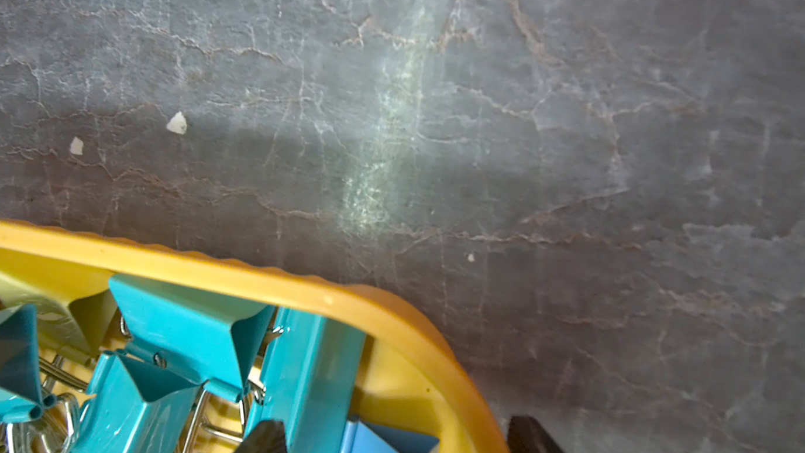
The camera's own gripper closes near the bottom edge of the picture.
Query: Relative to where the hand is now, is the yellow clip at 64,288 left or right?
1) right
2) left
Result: 2
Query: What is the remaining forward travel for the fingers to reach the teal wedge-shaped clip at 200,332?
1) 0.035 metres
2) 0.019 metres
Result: 1
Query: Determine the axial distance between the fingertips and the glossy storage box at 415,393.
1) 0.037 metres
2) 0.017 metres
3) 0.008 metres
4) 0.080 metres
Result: 1
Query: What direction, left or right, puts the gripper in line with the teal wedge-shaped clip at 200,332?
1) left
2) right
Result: 1
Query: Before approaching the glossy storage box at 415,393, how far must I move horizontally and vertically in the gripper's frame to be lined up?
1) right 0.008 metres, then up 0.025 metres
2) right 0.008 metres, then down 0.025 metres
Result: 2
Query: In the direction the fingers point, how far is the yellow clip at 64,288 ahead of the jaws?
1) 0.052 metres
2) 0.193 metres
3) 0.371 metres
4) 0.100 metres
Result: 1
